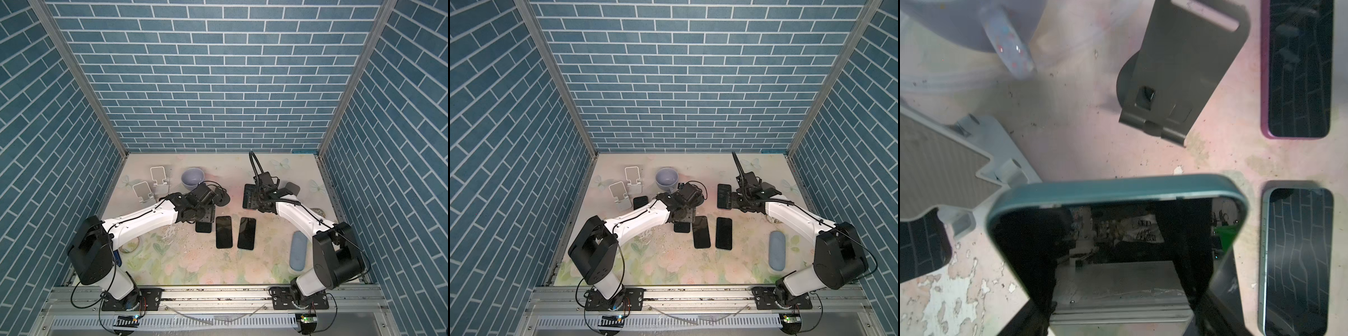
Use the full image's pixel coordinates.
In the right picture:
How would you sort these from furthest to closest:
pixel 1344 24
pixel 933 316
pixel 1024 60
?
pixel 1344 24 > pixel 933 316 > pixel 1024 60

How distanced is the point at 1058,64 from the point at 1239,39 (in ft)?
0.50

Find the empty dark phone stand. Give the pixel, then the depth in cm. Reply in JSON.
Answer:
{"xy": [1177, 73], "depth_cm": 12.8}

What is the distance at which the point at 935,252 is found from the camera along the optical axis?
0.16 meters

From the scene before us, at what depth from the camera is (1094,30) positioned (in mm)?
197

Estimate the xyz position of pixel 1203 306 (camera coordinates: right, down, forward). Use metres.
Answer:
(0.031, 0.050, 0.070)

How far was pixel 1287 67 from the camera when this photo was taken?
7.98 inches

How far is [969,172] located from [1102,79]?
0.14m

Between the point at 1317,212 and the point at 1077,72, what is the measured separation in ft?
0.92

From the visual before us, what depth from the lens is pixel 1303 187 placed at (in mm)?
206

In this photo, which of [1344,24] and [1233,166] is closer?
[1233,166]

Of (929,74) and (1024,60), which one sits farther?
(929,74)

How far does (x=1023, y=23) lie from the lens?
0.15m

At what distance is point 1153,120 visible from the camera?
148 mm

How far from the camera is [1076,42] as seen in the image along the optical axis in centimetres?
19.4

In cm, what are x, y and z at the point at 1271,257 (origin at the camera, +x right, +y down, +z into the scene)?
(15.4, 8.8, 19.2)

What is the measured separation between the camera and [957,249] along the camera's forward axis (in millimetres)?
170

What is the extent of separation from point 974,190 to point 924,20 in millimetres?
99
